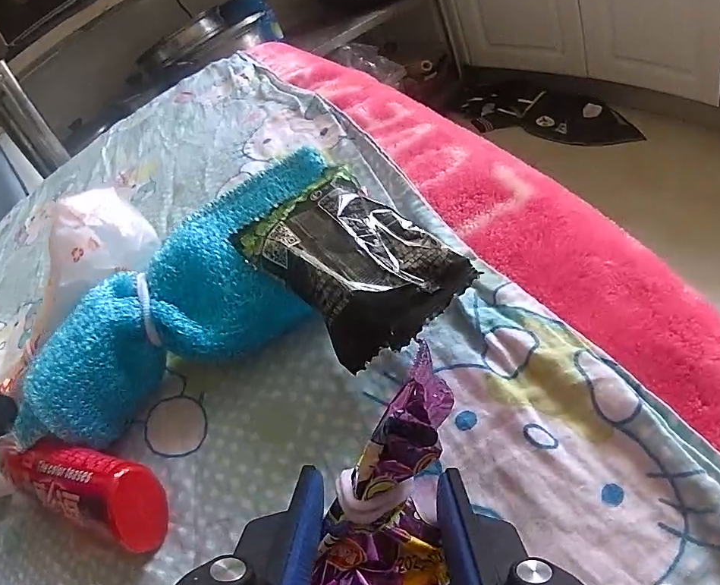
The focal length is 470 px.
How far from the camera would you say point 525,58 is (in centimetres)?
129.3

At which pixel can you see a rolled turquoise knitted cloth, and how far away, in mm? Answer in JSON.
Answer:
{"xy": [187, 309], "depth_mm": 171}

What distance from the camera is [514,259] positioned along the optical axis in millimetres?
175

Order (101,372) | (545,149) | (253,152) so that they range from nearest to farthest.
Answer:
(101,372) < (253,152) < (545,149)

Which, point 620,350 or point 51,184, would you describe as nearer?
point 620,350

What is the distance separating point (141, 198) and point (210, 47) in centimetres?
70.0

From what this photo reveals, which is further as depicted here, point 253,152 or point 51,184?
point 51,184

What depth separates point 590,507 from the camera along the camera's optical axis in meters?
0.104

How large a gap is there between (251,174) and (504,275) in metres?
0.179

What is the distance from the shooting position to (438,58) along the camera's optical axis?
134.8 cm

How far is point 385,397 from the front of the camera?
5.96 inches

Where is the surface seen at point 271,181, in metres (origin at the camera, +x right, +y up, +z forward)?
(-0.035, 0.046, 0.184)

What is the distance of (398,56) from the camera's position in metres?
1.339

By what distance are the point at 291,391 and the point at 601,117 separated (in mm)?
1367

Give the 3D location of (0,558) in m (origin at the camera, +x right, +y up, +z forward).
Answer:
(-0.188, -0.124, 0.154)

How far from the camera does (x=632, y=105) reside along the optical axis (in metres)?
1.166

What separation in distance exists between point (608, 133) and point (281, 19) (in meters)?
1.044

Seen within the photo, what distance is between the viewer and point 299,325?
0.186 m

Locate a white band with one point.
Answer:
[363,507]

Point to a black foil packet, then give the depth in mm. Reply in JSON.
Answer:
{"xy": [362, 264], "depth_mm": 145}

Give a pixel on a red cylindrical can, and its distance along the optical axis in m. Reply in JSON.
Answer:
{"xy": [89, 495], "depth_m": 0.126}
